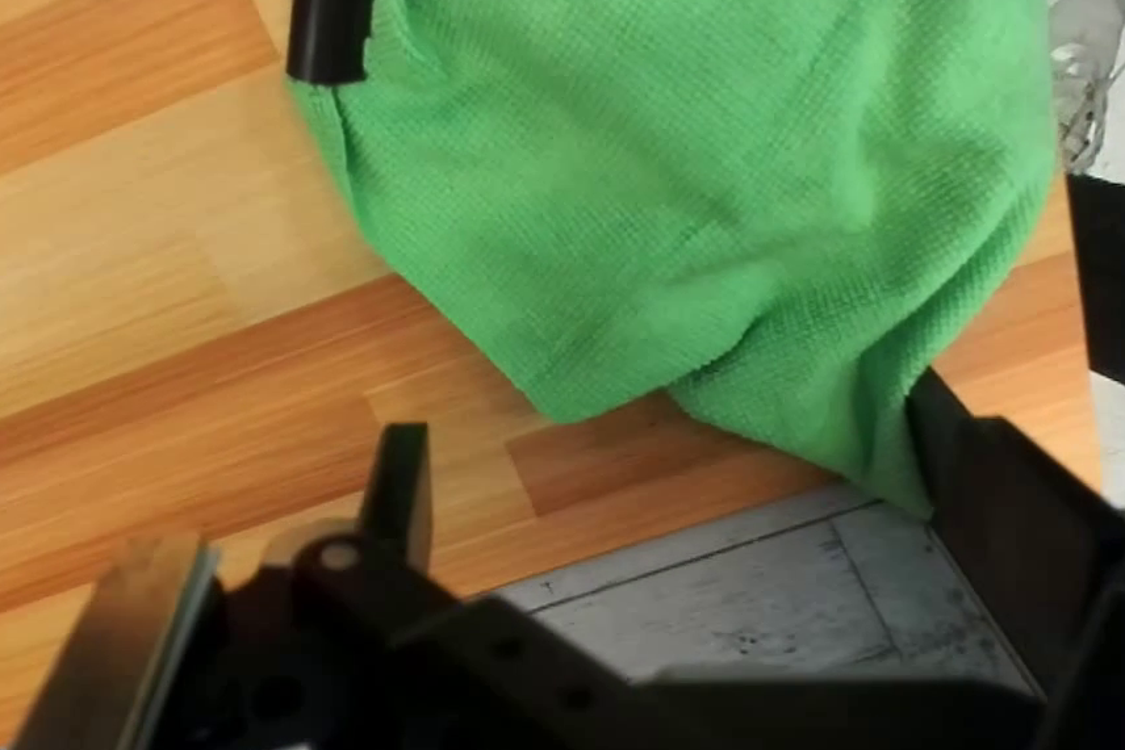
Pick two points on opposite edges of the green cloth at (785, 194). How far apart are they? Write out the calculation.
Actual size ≈ 15.6 cm
Edges: (344, 194), (1044, 194)
Size in pixels = 1044 − 344 = 700 px
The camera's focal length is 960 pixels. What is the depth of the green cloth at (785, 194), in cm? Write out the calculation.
Distance from the camera = focal length × actual size / size in pixels = 960 × 15.6 / 700 = 21.4 cm
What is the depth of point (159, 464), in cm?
27.9
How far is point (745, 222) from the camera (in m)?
0.217
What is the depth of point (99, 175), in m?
0.242
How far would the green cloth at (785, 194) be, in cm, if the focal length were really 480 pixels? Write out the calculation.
Distance from the camera = focal length × actual size / size in pixels = 480 × 15.6 / 700 = 10.7 cm
